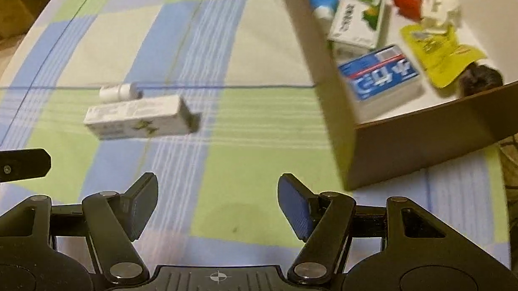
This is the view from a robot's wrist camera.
The brown box located at (x=411, y=145) is the target; the vertical direction the small white bottle located at (x=118, y=92) needs to travel in the image is down.
Left/right direction to push the long white carton located at (x=138, y=122) to the brown box located at (x=411, y=145): right.
Since the small white bottle located at (x=118, y=92) won't move, the brown box located at (x=411, y=145) must go to the left in the image to meet it.
the small white bottle located at (x=118, y=92) is the destination; in depth from the camera, the brown box located at (x=411, y=145) goes farther
the long white carton located at (x=138, y=122) is the destination; in depth from the camera, the brown box located at (x=411, y=145) goes farther
